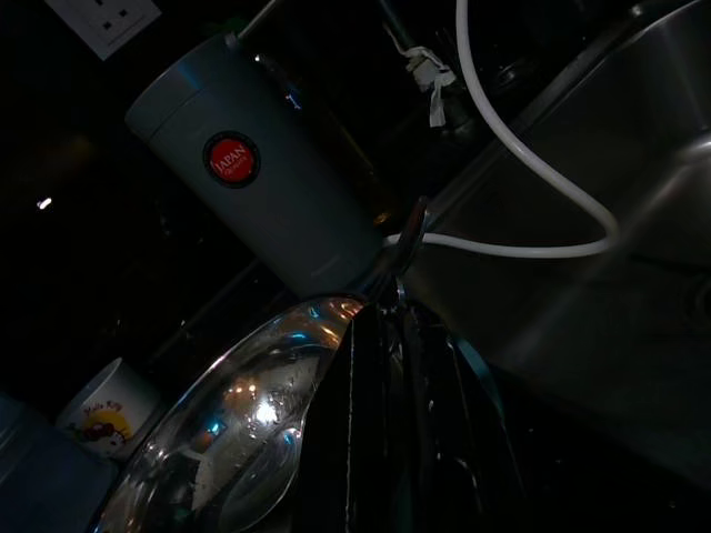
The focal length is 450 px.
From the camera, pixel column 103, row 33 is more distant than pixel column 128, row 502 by 0.247 m.
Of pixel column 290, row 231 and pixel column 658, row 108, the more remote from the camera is pixel column 658, row 108.
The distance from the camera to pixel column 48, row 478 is 0.403 m.
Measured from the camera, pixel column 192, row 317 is 0.544 m away.
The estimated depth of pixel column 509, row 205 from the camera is 0.527 m.
